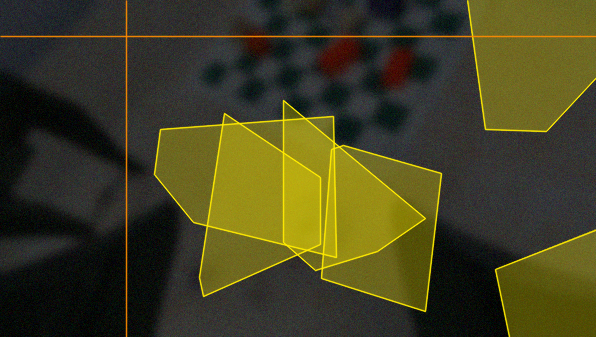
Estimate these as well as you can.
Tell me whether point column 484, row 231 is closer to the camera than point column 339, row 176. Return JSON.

{"value": true}

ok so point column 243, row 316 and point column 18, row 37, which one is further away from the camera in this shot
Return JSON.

{"value": "point column 18, row 37"}

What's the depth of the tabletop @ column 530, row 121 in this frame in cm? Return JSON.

{"value_cm": 38.5}

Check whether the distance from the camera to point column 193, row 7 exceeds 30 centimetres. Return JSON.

{"value": true}

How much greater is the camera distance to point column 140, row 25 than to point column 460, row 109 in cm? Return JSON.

{"value_cm": 22.3}

